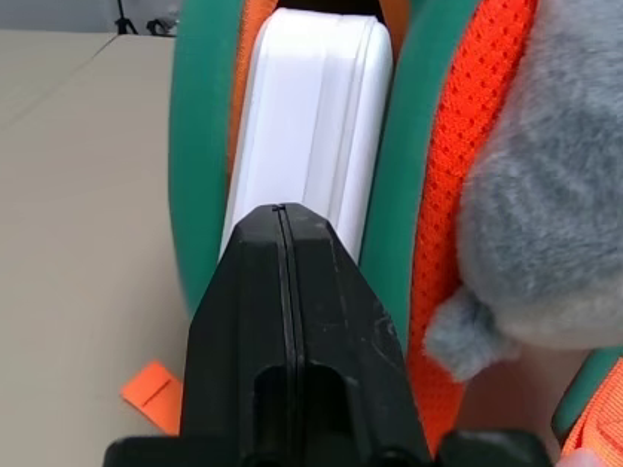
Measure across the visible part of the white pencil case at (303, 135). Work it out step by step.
Actual size: about 3.2 cm
Endpoints: (241, 124), (376, 148)
Size in the image = sqrt((376 - 241)^2 + (148 - 124)^2) = 137 px
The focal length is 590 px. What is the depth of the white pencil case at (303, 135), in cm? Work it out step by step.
Distance from the camera = focal length * actual size / size in the image = 590 * 3.2 / 137 = 13.8 cm
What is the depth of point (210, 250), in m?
0.161
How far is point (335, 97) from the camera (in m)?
0.136
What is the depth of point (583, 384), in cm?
17.9
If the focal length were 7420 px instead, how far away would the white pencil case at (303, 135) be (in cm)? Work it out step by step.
Distance from the camera = focal length * actual size / size in the image = 7420 * 3.2 / 137 = 173.3 cm
